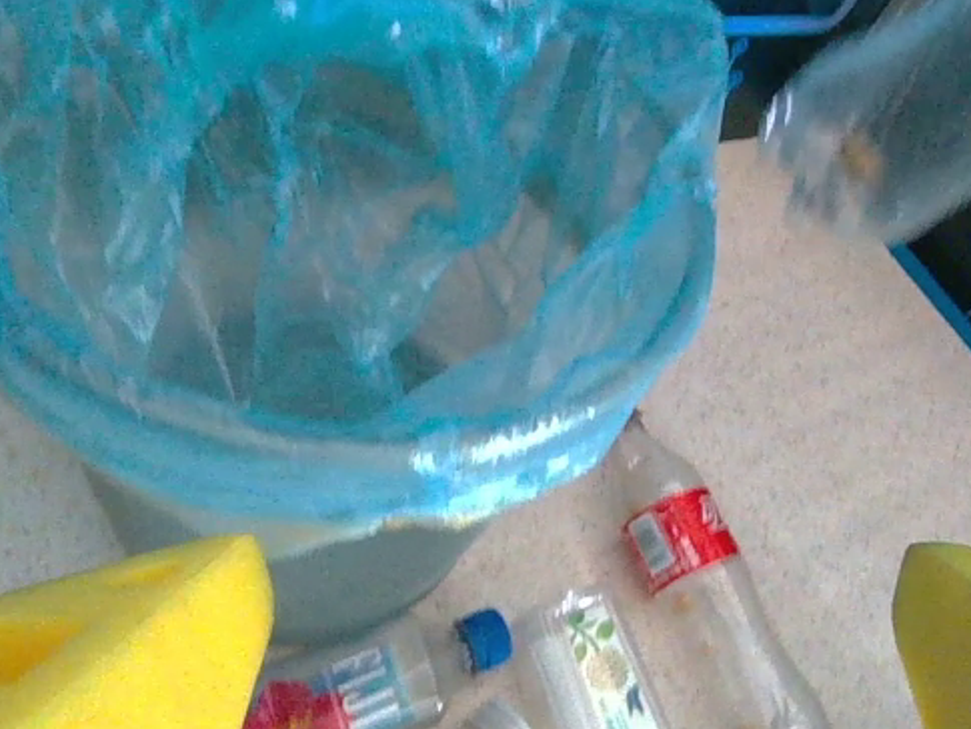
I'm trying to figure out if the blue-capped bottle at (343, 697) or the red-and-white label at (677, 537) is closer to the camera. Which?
blue-capped bottle
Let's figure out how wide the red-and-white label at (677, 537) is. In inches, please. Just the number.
2.2
